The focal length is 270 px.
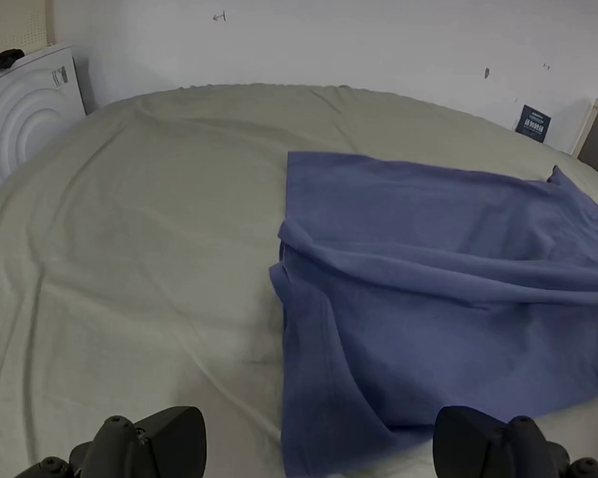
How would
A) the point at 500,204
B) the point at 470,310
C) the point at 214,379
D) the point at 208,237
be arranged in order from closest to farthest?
the point at 214,379 → the point at 470,310 → the point at 208,237 → the point at 500,204

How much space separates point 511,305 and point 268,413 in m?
0.198

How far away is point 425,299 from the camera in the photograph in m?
0.172

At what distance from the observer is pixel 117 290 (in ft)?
0.608

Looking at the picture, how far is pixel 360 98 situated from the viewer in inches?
26.46

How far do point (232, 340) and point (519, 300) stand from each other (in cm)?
22.1

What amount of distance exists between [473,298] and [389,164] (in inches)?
8.39

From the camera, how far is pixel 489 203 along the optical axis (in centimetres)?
27.8

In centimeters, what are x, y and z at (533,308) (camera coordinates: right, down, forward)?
(19.3, 4.9, 16.0)

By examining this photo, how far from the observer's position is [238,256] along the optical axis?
210mm

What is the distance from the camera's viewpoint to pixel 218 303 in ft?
0.585

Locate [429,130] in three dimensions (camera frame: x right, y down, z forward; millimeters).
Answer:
(266, -239, 500)

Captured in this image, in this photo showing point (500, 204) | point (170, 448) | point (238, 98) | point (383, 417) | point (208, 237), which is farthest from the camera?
point (238, 98)

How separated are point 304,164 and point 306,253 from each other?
0.499 ft

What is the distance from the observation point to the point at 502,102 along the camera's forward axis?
0.814 meters

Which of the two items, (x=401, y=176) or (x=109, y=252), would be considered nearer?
(x=109, y=252)

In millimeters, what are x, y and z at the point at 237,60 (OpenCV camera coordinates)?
(-234, -669, 858)

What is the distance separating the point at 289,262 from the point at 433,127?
524 millimetres

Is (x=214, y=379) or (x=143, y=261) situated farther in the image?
(x=143, y=261)

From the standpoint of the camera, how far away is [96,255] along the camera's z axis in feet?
0.702

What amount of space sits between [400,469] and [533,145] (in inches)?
41.33

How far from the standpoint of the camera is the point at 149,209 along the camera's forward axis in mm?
259

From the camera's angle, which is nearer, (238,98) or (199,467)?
(199,467)
